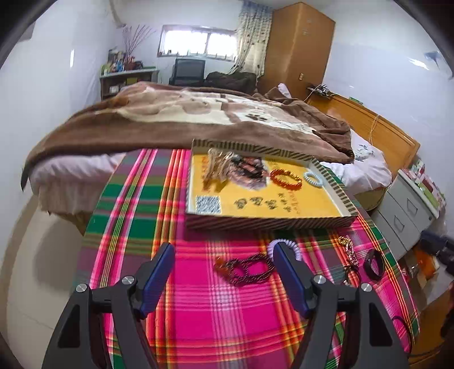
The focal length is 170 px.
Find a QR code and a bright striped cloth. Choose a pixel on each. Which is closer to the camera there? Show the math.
QR code: at (205, 204), depth: about 27.6 cm
Bright striped cloth: at (205, 322), depth: about 14.7 cm
Compare the depths: 14.7 < 27.6
Closer to the camera: bright striped cloth
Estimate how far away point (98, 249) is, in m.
0.179
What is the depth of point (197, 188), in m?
0.300
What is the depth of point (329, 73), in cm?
145.1
